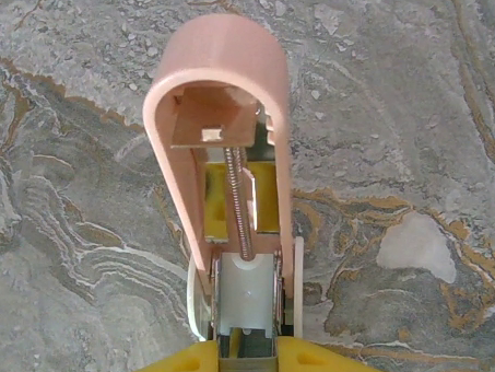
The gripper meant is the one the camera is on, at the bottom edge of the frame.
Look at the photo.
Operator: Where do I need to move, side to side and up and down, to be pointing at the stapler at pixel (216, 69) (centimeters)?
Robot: Left: 0.5 cm and up: 6.3 cm.
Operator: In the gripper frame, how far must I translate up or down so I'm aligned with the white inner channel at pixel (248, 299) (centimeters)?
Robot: Up: 0.8 cm.
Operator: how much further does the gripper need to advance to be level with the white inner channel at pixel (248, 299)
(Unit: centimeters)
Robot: 1.2 cm.
